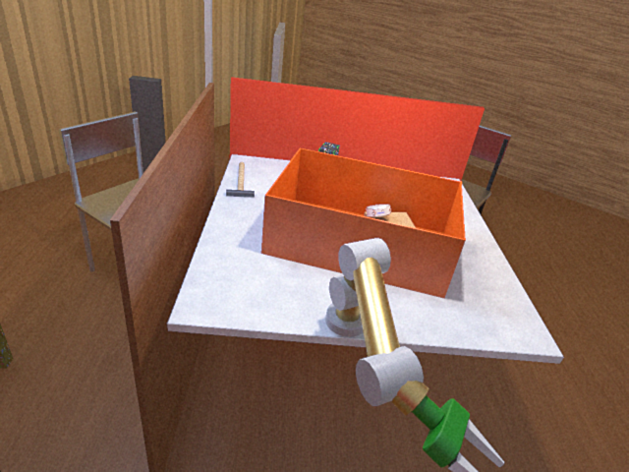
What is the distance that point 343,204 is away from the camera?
69.68 inches

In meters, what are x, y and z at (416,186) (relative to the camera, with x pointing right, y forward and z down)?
(0.372, 1.659, -0.182)

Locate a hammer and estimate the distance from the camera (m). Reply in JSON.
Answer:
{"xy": [240, 189], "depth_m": 1.783}

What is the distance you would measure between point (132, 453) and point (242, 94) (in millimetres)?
1515

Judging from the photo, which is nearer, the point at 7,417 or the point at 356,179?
the point at 356,179

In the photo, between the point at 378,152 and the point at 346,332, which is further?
the point at 378,152

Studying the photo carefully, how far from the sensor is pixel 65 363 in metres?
2.065

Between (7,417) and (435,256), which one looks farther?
(7,417)

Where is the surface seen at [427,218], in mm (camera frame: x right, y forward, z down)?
(426, 1716, -65)

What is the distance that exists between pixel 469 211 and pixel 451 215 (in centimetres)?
31.8

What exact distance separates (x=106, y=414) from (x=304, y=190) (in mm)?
1237

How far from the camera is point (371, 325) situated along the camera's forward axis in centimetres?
93.8

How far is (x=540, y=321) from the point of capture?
137.0cm

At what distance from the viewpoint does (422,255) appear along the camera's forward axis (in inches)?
52.93

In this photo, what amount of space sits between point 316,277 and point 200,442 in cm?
93.7

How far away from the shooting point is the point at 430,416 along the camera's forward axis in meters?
0.837

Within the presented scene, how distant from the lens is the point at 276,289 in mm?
1350

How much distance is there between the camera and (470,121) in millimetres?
2013
